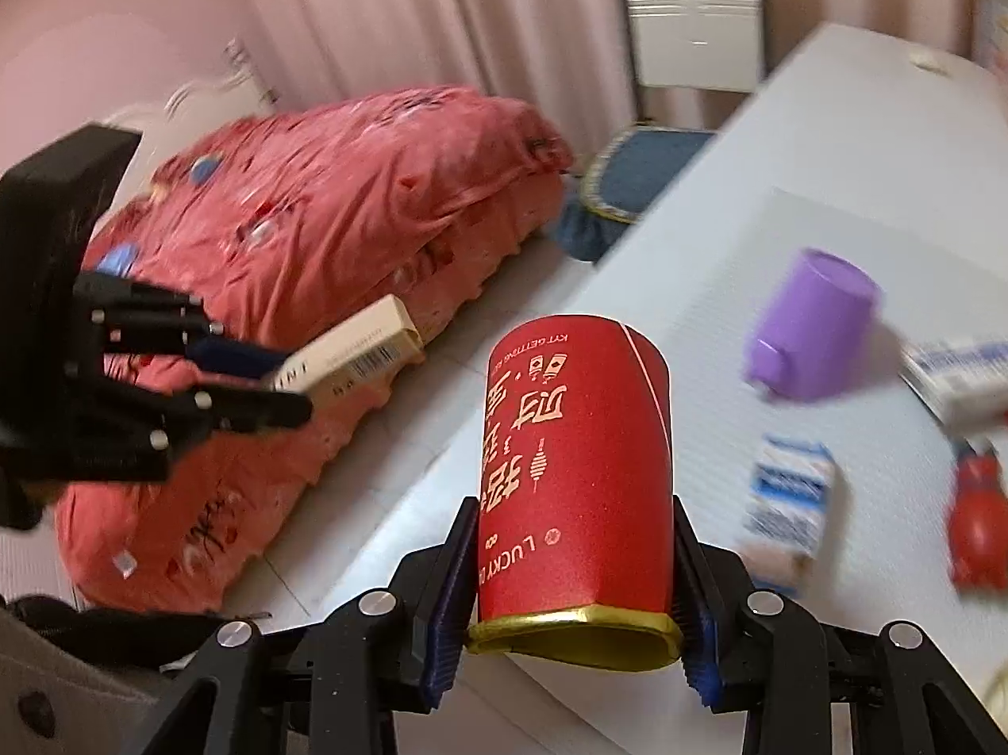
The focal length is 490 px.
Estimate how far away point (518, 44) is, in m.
1.382
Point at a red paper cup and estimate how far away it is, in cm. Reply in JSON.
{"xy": [578, 477], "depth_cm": 8.7}
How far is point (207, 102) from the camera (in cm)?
195.9
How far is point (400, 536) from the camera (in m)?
0.272
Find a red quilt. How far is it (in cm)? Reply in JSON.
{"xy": [328, 209], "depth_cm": 97.7}
